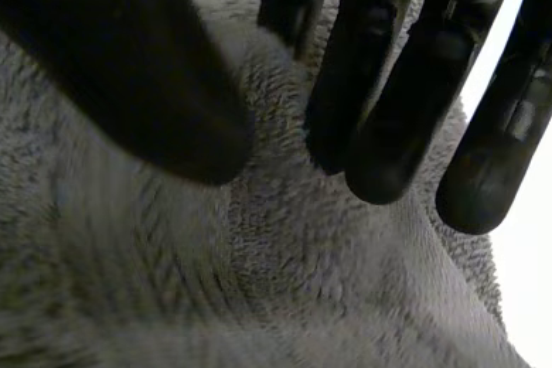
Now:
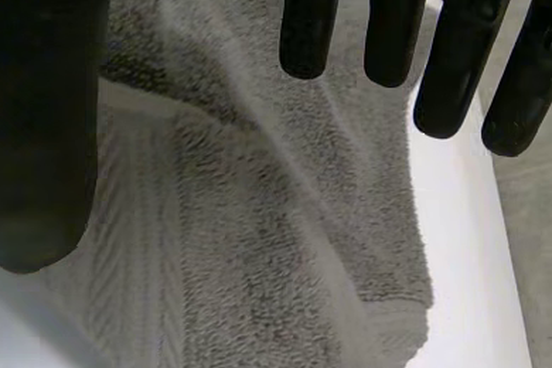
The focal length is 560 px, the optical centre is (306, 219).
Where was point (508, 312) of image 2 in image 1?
out of view
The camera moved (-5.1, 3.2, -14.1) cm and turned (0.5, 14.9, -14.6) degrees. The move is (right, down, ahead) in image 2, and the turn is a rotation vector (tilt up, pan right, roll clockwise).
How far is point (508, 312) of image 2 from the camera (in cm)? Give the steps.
Same point in image 1: out of view, so can't triangulate
Estimated depth ≈ 59.3 cm
